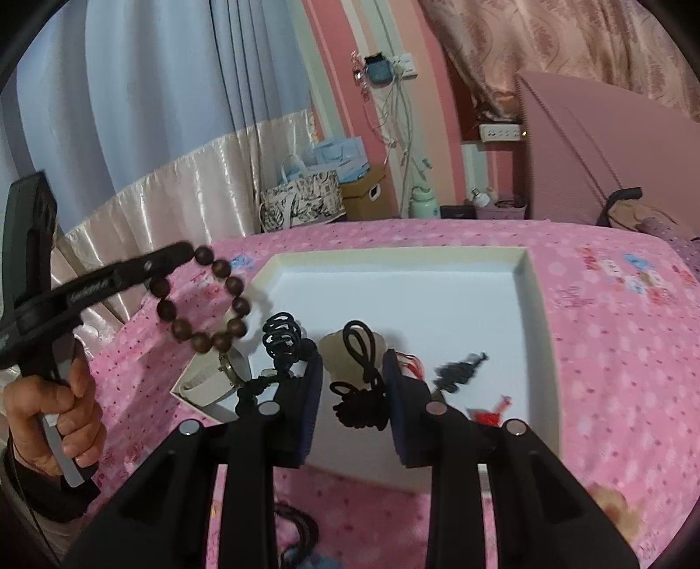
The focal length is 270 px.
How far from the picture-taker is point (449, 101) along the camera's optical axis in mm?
720

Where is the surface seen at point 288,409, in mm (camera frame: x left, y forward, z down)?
(20, 80, 40)

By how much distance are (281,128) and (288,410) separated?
102.1 cm

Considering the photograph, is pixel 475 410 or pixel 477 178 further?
pixel 477 178

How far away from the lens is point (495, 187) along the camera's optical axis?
864 mm

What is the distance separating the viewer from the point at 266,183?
0.757 m

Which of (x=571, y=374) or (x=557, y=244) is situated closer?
(x=571, y=374)

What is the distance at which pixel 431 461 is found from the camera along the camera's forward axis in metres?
0.064

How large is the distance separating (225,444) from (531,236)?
382 mm

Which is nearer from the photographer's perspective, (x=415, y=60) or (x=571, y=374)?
(x=571, y=374)

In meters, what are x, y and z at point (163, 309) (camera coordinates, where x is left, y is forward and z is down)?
(0.146, 0.173, 0.017)

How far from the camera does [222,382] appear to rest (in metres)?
0.213

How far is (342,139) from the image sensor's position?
0.945 metres

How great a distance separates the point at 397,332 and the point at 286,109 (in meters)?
0.996

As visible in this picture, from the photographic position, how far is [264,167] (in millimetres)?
734

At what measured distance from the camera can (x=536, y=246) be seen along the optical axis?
0.923 ft

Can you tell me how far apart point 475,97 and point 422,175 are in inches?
14.70

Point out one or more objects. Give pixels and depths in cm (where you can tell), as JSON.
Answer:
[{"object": "pale pendant", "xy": [333, 350]}, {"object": "small white box", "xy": [210, 381], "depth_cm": 20.8}, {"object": "bracelet", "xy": [201, 302]}, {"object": "dark tassel", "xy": [460, 370], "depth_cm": 18.4}, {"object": "black knotted cord", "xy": [362, 409]}, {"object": "pink flowered bedspread", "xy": [612, 350]}]
